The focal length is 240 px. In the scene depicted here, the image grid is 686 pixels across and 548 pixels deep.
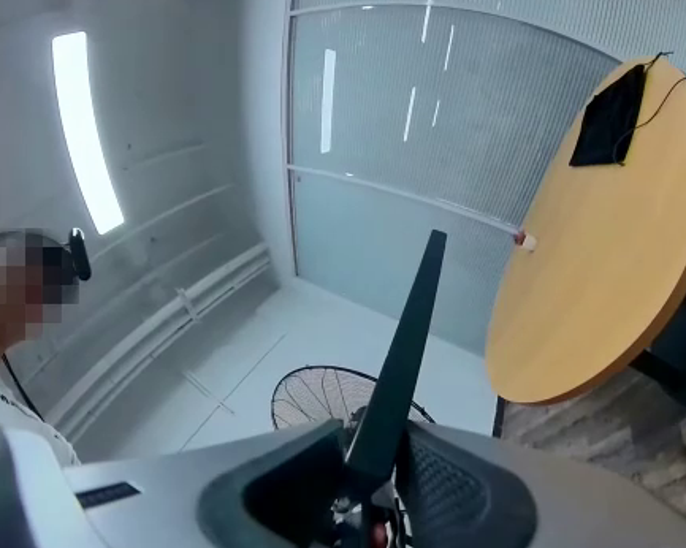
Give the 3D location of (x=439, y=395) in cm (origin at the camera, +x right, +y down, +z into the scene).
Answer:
(77.5, 97.4, 168.8)

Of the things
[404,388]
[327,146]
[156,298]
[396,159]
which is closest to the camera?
[404,388]

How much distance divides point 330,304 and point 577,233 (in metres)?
2.25

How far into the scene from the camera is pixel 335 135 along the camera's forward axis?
5.220ft

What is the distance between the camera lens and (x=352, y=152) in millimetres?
1592

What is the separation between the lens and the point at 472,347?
6.118 ft

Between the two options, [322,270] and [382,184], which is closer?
[382,184]

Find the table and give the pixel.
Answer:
[618,255]

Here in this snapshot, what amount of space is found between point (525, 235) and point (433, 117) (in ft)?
3.03

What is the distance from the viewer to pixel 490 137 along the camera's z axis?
110.3 centimetres

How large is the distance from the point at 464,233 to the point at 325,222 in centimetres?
111.9

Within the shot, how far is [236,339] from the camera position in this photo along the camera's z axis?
7.293ft

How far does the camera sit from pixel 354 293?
2310 mm

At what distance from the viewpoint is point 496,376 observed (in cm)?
58.9

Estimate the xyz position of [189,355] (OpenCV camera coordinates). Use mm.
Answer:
(-1512, 754, 2065)

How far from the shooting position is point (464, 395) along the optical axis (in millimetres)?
1668

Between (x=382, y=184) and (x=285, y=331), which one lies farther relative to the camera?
(x=285, y=331)

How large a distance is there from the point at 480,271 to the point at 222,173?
8.417 ft
